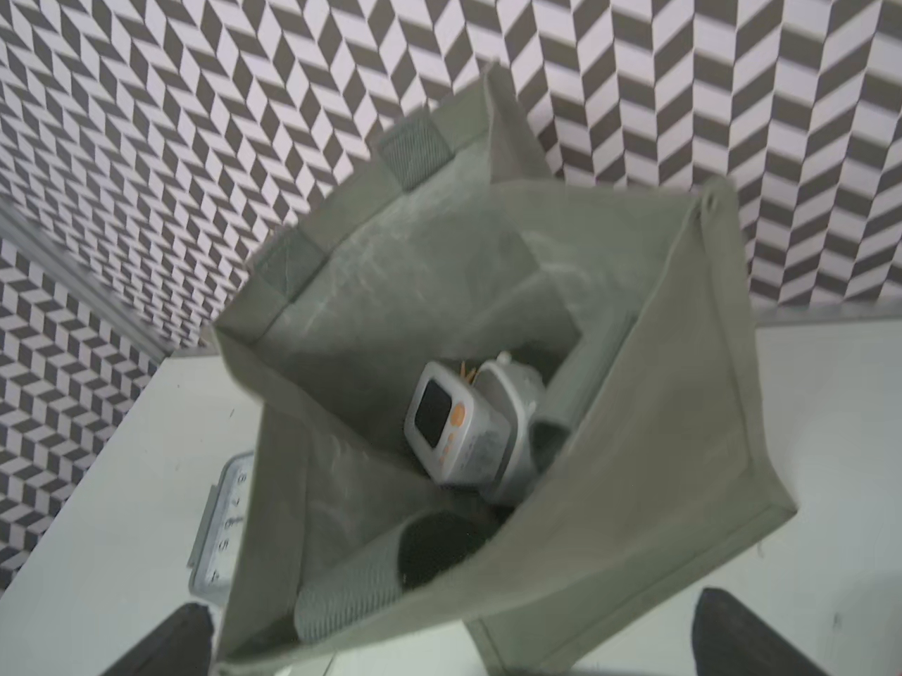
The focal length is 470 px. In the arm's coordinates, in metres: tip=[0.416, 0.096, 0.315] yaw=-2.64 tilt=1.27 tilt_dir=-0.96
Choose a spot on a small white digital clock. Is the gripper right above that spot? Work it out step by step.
Small white digital clock: at (451, 427)
Spot straight below the gripper: below the picture
Gap right in the picture ≈ -0.038 m
Gap up in the picture ≈ 0.175 m
Picture right, in the arm's axes = (cos(yaw), sin(yaw)) = (cos(-2.64), sin(-2.64)) = (-0.877, -0.481)
Picture up, in the arm's axes = (-sin(yaw), cos(yaw)) = (0.481, -0.877)
Move = gap right * picture right + gap up * picture up = -0.038 * (-0.877, -0.481) + 0.175 * (0.481, -0.877) = (0.118, -0.135) m
New position = tip + move = (0.416, 0.096) + (0.118, -0.135) = (0.534, -0.039) m
Distance to move = sqrt(0.118^2 + (-0.135)^2) = 0.179 m
Lined up (within 0.02 m)? 0.179 >= 0.02, so no
